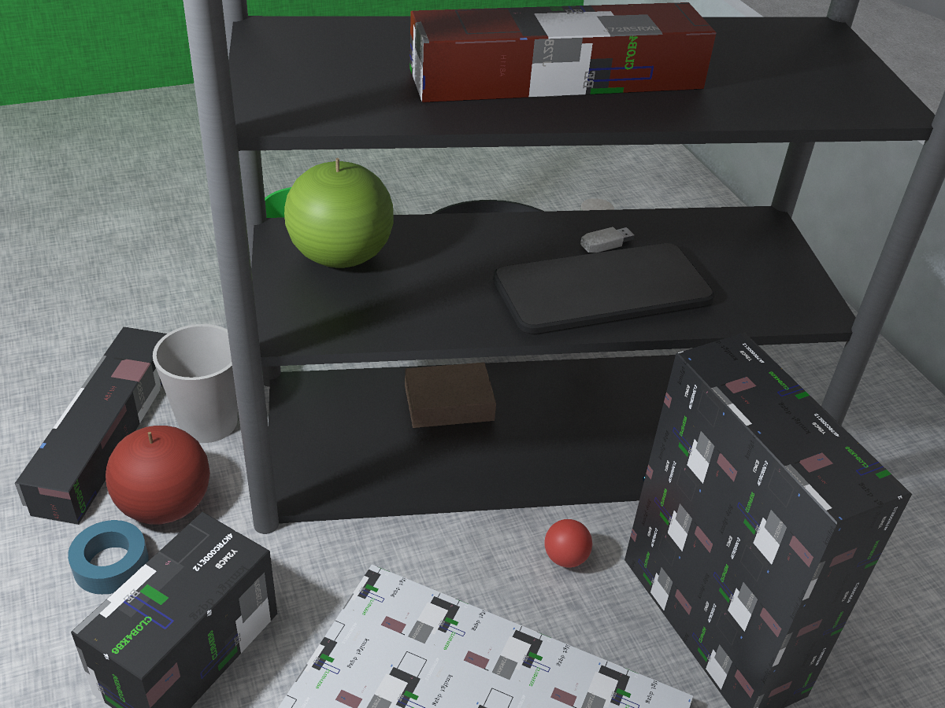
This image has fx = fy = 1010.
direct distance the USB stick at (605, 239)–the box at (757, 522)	27cm
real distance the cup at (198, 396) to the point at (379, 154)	52cm
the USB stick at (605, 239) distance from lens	80cm
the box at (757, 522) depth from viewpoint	62cm
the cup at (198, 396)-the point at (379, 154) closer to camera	the cup at (198, 396)
